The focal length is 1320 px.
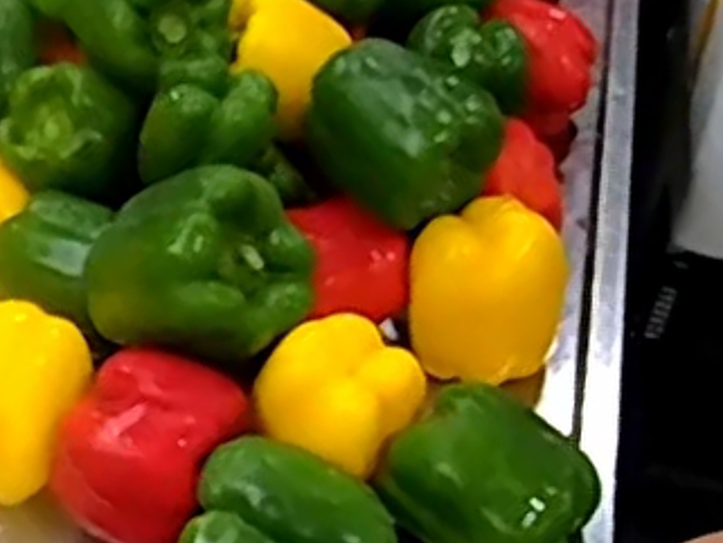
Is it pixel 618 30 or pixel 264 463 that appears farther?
pixel 618 30

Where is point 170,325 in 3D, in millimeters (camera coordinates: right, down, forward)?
(-99, 28, 683)

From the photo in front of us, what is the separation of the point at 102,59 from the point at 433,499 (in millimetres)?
337

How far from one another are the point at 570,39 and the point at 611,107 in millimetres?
71

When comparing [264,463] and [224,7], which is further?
[224,7]

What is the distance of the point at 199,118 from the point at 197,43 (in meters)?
0.09

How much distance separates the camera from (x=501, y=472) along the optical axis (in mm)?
657

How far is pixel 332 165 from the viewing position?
31.37 inches

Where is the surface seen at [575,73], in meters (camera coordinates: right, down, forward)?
(0.153, -0.142, 0.967)

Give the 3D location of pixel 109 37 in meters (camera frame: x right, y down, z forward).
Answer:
(-0.150, -0.139, 0.782)

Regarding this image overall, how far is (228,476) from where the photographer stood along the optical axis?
64.5cm

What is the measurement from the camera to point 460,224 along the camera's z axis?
0.78 meters

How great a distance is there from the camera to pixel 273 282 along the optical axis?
2.326ft

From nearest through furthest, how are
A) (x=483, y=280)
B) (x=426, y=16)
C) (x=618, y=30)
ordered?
(x=483, y=280)
(x=426, y=16)
(x=618, y=30)

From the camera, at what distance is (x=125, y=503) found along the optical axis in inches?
25.93

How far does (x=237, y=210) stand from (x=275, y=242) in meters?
0.04

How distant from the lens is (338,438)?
0.69 meters

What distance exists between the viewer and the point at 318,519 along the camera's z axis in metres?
0.65

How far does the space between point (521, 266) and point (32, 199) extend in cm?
29.4

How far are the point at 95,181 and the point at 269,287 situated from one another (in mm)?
157

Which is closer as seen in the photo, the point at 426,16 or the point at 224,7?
the point at 224,7

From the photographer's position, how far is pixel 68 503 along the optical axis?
0.67 metres

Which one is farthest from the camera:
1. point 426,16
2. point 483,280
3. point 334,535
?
point 426,16
